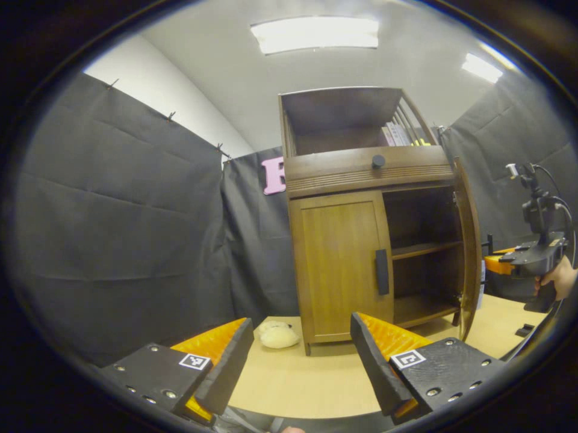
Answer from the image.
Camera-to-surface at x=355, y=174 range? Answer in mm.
573
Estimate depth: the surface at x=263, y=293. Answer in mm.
1219
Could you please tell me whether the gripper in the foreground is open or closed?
It is open
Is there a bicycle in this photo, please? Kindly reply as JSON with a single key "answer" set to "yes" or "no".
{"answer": "no"}
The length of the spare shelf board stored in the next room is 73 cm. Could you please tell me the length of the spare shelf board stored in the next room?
The spare shelf board is 73 cm long.
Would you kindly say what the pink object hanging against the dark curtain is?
A pink letter
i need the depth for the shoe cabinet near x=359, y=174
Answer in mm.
570
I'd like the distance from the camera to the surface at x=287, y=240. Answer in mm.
1301
